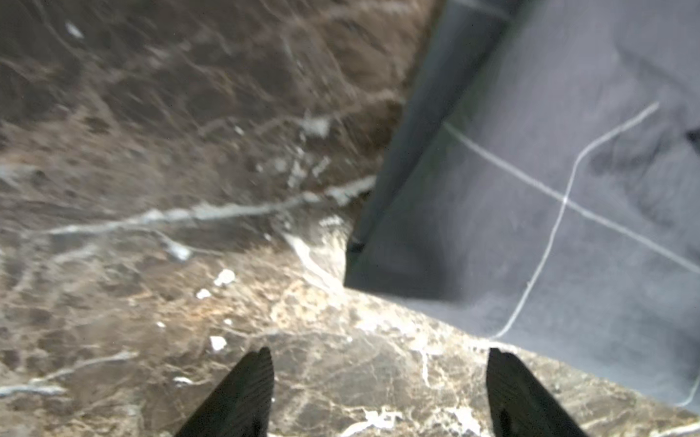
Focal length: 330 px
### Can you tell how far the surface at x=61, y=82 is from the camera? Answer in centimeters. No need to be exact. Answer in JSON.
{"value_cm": 12}

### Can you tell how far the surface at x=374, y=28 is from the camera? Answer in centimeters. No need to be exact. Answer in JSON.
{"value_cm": 10}

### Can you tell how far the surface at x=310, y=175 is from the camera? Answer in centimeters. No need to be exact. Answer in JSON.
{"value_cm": 12}

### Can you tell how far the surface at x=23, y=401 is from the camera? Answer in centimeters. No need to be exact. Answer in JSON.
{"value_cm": 17}

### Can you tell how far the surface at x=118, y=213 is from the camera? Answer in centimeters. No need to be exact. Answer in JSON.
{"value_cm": 13}

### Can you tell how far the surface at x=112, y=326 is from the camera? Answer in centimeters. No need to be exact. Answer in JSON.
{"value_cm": 15}

